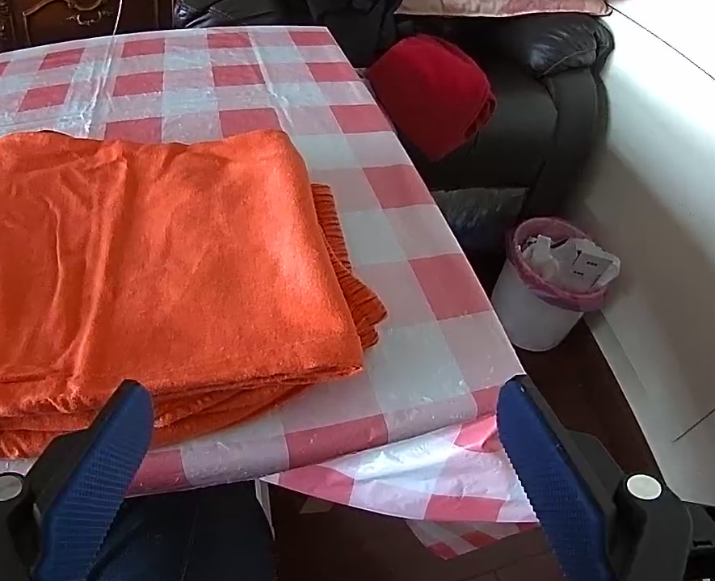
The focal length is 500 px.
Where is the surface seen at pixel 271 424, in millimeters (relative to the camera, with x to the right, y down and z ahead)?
(-47, 74, 264)

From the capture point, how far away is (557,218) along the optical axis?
107.3cm

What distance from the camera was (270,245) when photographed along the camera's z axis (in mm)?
304

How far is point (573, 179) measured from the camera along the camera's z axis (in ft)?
3.426

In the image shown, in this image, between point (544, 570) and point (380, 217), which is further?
point (544, 570)

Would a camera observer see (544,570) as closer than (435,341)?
No

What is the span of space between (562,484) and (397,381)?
0.702 feet

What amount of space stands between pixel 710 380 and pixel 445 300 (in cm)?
78.3

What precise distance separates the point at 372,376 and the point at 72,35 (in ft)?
4.099

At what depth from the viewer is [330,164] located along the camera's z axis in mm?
426

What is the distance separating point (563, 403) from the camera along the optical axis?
40.51 inches

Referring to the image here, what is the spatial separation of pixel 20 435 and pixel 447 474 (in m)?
0.271

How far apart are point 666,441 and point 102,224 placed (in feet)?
3.570

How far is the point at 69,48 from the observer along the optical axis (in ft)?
1.758

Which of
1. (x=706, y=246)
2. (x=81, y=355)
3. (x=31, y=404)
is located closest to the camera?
(x=31, y=404)

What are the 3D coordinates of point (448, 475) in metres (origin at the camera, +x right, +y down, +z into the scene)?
(0.064, 0.129, 0.327)

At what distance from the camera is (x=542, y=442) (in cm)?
9.2

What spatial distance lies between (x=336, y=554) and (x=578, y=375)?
676 millimetres

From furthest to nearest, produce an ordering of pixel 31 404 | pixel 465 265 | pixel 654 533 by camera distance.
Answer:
pixel 465 265, pixel 31 404, pixel 654 533

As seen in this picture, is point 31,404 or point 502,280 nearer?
point 31,404

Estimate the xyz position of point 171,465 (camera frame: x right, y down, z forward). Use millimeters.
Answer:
(-99, 96, 245)

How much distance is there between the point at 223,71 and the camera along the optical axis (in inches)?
20.50

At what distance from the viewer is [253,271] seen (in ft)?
0.958
